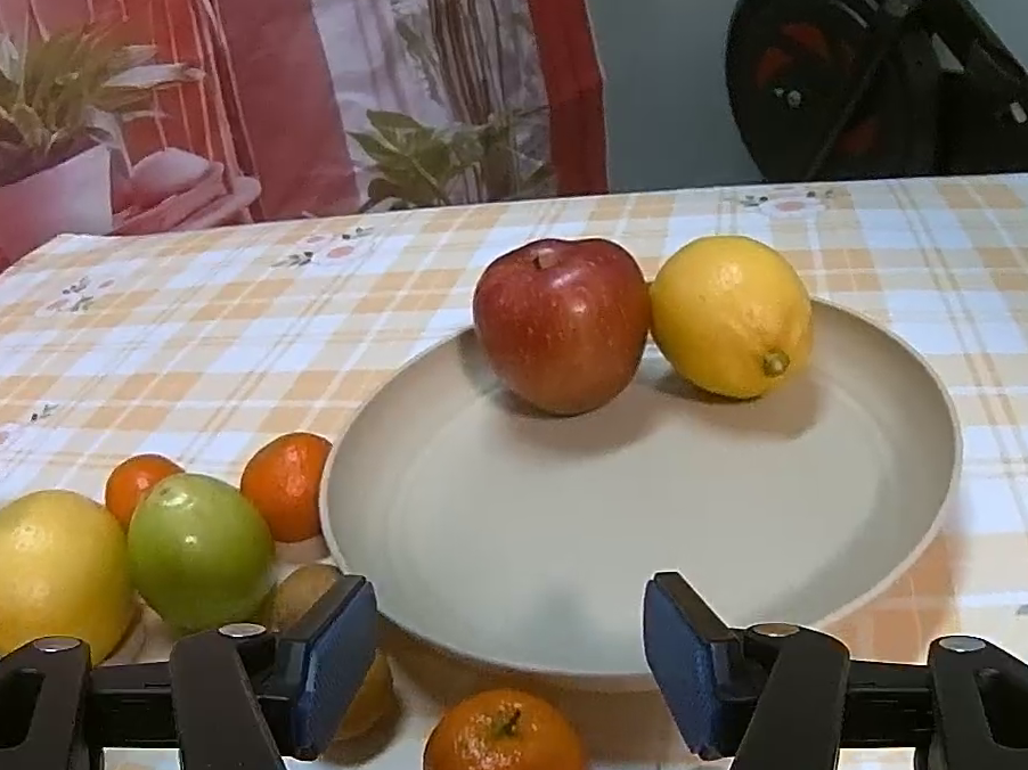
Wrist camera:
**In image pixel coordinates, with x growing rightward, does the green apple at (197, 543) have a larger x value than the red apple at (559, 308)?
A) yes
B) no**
B) no

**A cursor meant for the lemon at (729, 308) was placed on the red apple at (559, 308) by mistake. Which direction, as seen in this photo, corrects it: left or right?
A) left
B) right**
B) right

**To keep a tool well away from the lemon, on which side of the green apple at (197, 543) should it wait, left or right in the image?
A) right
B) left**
B) left

